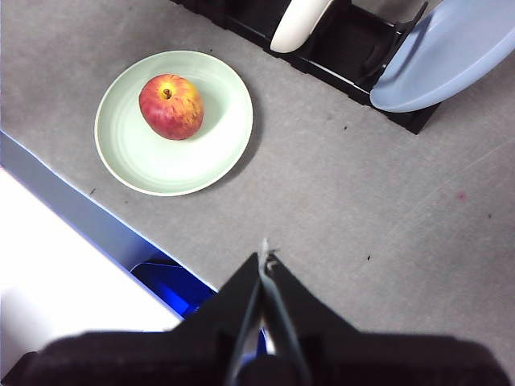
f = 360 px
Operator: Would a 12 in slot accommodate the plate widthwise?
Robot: Yes.
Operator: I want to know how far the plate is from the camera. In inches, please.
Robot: Maybe 18.2 in.
